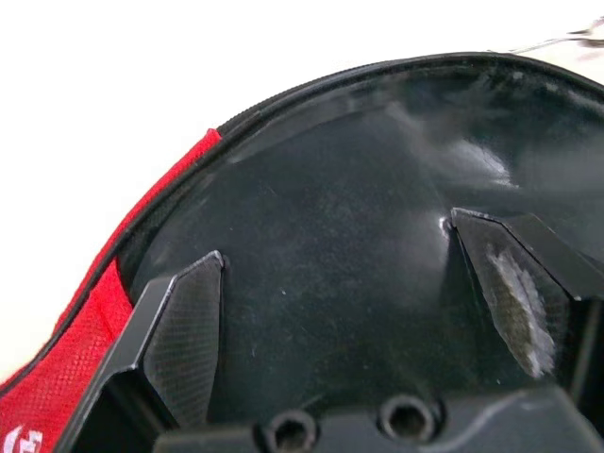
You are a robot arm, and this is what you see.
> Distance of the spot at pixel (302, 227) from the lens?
10.5 cm.
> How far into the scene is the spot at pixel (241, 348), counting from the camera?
9.7 cm.
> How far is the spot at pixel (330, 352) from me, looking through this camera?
9.4 cm.
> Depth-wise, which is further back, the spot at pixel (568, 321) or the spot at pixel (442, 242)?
The spot at pixel (442, 242).
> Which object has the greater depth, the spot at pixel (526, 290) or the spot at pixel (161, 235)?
The spot at pixel (161, 235).
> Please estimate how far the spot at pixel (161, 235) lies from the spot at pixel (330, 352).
5.6 cm.
